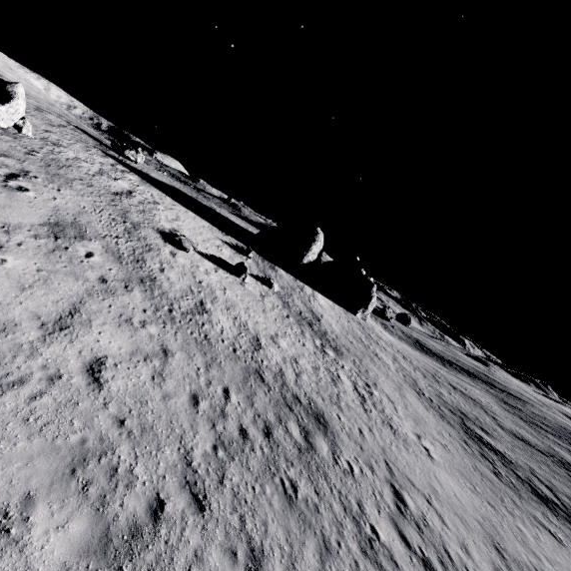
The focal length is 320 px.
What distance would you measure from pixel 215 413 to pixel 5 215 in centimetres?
1107

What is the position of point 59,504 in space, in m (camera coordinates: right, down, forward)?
(-4.19, 4.07, 6.23)

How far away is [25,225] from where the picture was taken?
1302 centimetres

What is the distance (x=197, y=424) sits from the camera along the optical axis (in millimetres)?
10110

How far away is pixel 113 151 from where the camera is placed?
3351 cm

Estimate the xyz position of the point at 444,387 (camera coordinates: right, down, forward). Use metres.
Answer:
(19.67, 12.61, 38.87)

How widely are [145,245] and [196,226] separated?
1115 centimetres

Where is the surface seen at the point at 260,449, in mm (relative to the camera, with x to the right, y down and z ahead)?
(-830, 5495, 10881)

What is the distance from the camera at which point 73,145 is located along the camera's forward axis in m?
24.9

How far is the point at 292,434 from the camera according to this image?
504 inches

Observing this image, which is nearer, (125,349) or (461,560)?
(125,349)

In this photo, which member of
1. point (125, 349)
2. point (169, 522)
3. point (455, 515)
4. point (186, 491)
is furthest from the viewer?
point (455, 515)

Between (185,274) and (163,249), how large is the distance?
95.5 inches

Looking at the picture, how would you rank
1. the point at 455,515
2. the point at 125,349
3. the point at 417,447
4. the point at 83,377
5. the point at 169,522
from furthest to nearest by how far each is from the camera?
1. the point at 417,447
2. the point at 455,515
3. the point at 125,349
4. the point at 83,377
5. the point at 169,522

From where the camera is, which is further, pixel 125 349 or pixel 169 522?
pixel 125 349

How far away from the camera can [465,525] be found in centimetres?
1433

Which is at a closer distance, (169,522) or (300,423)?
(169,522)

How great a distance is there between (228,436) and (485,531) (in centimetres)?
1363

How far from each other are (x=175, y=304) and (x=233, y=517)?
9.90 m

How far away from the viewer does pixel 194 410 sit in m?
10.6

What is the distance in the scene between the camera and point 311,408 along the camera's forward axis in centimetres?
1568

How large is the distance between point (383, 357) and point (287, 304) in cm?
1332

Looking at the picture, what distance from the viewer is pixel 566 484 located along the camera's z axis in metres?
28.0
